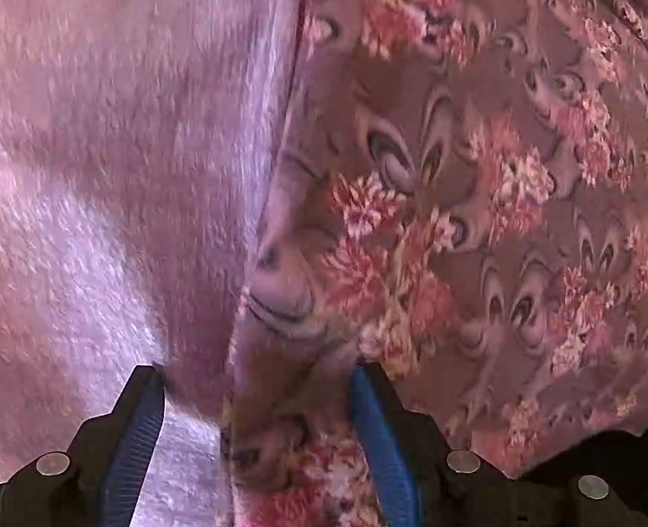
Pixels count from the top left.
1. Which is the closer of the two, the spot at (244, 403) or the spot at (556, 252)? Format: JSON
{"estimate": "spot at (244, 403)"}
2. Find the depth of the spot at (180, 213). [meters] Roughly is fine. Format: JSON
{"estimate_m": 0.11}
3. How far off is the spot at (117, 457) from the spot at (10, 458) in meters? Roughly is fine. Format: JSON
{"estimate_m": 0.07}
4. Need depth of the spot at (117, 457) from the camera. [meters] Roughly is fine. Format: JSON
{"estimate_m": 0.08}
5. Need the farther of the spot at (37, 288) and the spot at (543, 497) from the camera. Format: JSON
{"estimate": "spot at (37, 288)"}
